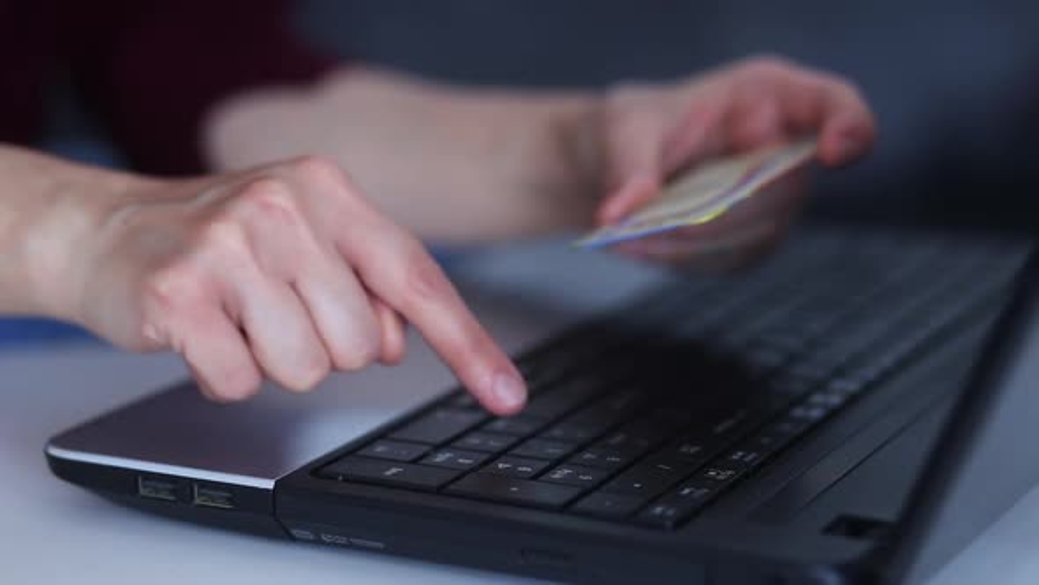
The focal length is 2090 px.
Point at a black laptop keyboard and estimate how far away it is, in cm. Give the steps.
Position in the image: (694, 385)
Endpoints: (319, 474), (1016, 263)
Apparent size = √((1016 - 319)² + (474 - 263)²) = 728 px
Physical size ≈ 20.7 cm
Distance from the camera = focal length · physical size / apparent size = 2090 · 20.7 / 728 = 59.4 cm
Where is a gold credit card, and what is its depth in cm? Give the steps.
Position in the image: (705, 192)
Endpoints: (578, 245), (814, 143)
Apparent size = √((814 - 578)² + (245 - 143)²) = 257 px
Physical size ≈ 7.6 cm
Distance from the camera = focal length · physical size / apparent size = 2090 · 7.6 / 257 = 61.8 cm
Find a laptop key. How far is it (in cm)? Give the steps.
Position in the image: (390, 473)
Endpoints: (324, 467), (456, 476)
Apparent size = √((456 - 324)² + (476 - 467)²) = 132 px
Physical size ≈ 3.3 cm
Distance from the camera = focal length · physical size / apparent size = 2090 · 3.3 / 132 = 52.2 cm
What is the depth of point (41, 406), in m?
0.65
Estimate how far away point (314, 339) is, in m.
0.53
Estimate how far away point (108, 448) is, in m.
0.54
